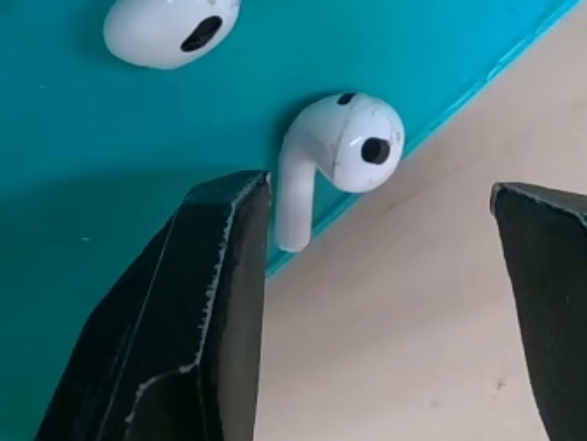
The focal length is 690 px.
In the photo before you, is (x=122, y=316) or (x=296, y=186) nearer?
(x=122, y=316)

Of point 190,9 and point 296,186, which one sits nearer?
point 190,9

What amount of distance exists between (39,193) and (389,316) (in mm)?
66

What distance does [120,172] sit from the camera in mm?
104

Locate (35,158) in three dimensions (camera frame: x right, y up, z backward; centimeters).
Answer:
(-3.6, 0.9, -9.7)

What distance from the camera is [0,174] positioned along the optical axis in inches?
3.84

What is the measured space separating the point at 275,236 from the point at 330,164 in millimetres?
21

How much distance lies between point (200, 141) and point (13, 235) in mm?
31

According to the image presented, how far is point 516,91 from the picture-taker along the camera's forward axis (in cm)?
11.2

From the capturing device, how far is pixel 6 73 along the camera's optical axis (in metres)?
0.088

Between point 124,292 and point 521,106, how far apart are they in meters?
0.074

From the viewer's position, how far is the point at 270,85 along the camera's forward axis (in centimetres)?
10.0

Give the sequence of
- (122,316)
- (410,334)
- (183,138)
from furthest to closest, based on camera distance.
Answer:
(410,334) > (183,138) > (122,316)

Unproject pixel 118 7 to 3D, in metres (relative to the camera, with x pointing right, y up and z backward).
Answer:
(-0.020, 0.025, -0.079)

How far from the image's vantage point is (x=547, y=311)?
0.282 feet

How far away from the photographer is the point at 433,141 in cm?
11.3

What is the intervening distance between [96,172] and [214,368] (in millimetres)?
48

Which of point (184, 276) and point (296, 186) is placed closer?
point (184, 276)

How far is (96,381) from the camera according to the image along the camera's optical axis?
0.064m

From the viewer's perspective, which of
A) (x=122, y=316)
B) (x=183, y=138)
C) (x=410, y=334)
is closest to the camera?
(x=122, y=316)

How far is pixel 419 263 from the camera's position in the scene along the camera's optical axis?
126 millimetres

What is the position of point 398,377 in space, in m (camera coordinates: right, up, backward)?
(0.021, -0.031, -0.138)
